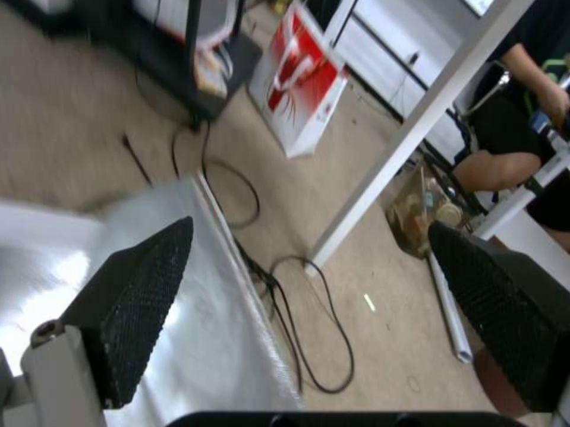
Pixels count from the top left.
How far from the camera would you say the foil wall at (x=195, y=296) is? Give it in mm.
302 millimetres, roughly.
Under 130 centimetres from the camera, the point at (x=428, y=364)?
yes
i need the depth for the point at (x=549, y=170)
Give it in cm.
It's roughly 98.5 centimetres from the lens.
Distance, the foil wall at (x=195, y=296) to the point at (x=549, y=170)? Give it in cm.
Estimated: 123.6 centimetres.
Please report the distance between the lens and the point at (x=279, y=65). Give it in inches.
About 41.9 inches.
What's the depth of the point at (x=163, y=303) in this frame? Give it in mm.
91 millimetres or so.
